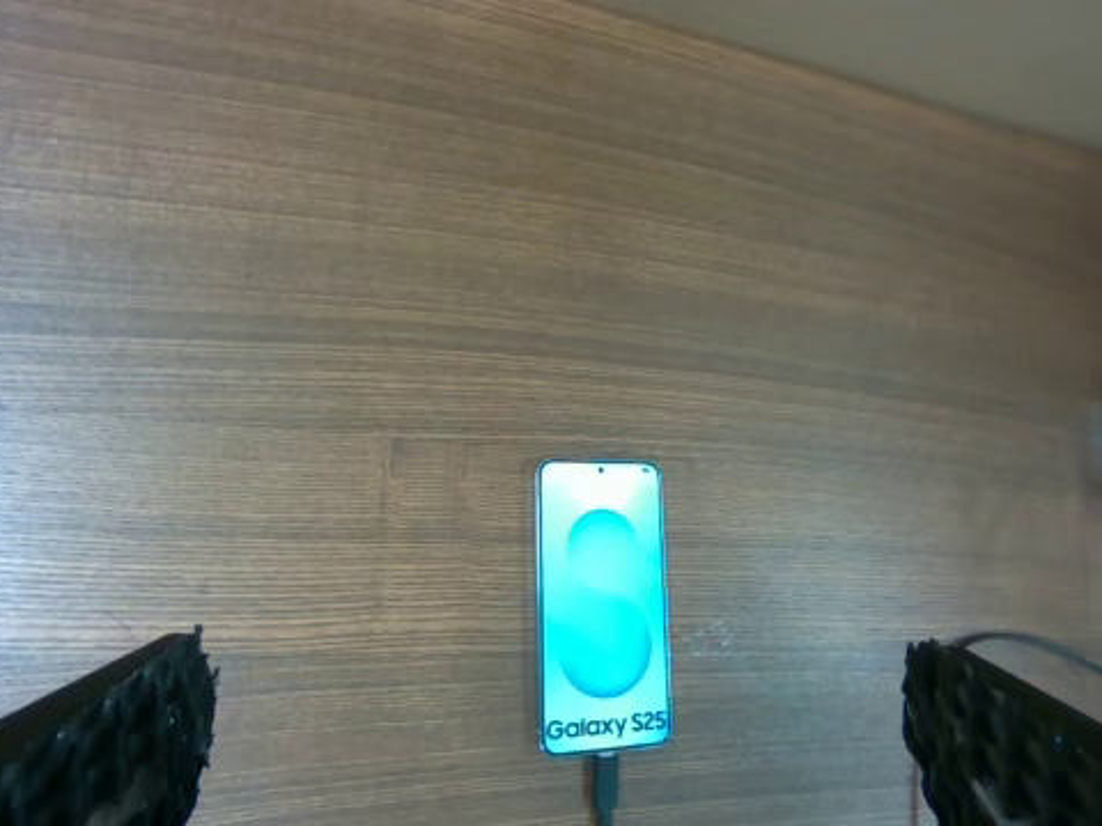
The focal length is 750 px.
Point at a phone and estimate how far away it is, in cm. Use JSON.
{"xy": [600, 496], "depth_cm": 39.4}
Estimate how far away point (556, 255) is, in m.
0.423
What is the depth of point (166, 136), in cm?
36.3
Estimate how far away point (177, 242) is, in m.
0.355
